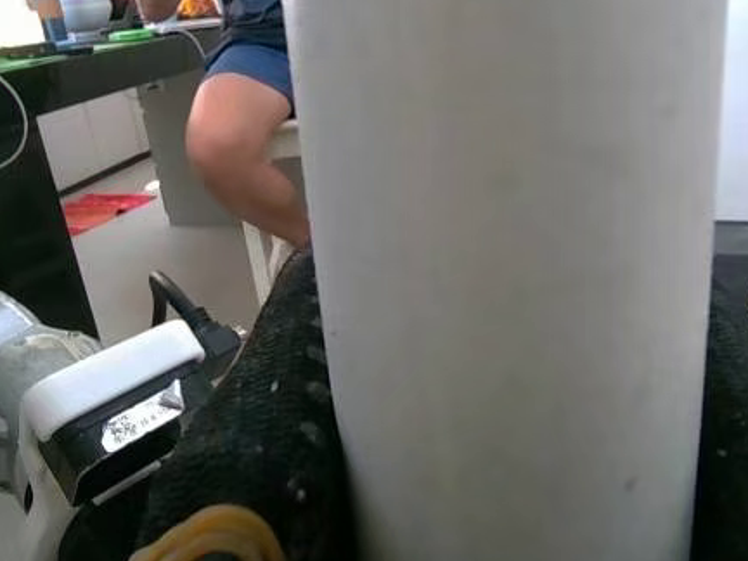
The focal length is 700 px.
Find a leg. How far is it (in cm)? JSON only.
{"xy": [236, 118], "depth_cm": 100.1}
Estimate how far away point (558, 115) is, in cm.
5.2
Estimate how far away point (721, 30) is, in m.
0.057
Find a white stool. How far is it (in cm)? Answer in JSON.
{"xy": [265, 248], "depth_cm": 113.8}
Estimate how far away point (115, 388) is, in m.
0.180
